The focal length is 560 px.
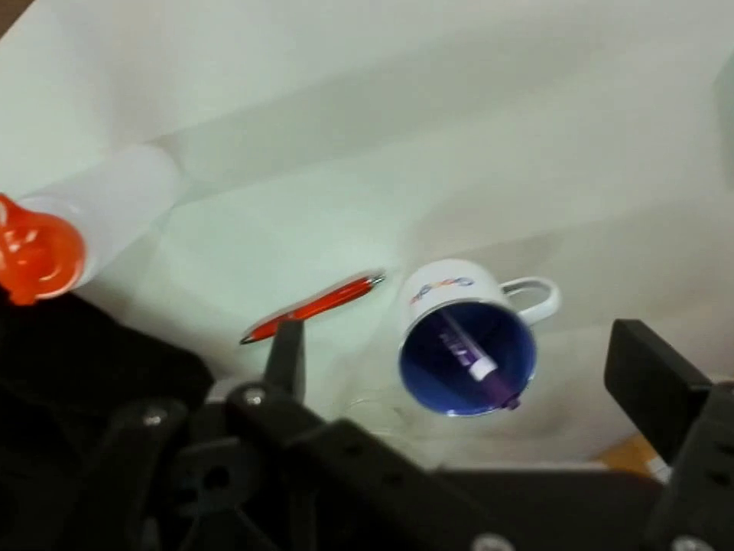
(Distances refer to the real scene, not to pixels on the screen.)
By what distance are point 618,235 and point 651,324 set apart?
0.09 meters

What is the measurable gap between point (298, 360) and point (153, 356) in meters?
0.37

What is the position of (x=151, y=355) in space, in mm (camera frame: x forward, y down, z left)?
(462, 67, 180)

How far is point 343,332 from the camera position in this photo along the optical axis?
48.3 centimetres

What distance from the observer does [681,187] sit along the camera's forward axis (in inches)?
17.30

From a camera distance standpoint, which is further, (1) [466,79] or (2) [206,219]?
(2) [206,219]

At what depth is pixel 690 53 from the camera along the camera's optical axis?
399 millimetres

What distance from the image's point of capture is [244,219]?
44.5 centimetres

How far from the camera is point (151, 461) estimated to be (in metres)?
0.09

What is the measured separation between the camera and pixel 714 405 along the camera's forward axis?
0.372 feet

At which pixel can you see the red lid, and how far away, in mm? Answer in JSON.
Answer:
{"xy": [35, 256], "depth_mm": 265}

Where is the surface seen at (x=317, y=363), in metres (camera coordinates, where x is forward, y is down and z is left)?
(0.496, 0.078, 0.044)

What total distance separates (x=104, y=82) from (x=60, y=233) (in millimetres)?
182

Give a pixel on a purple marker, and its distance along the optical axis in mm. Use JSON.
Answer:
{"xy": [471, 355], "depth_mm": 414}

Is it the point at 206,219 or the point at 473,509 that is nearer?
the point at 473,509

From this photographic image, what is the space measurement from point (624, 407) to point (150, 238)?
392mm

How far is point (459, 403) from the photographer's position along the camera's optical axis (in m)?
0.42

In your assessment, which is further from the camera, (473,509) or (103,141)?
(103,141)

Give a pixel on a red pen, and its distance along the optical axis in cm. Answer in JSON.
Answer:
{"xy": [322, 301], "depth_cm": 46.1}

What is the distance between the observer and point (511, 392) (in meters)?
0.40
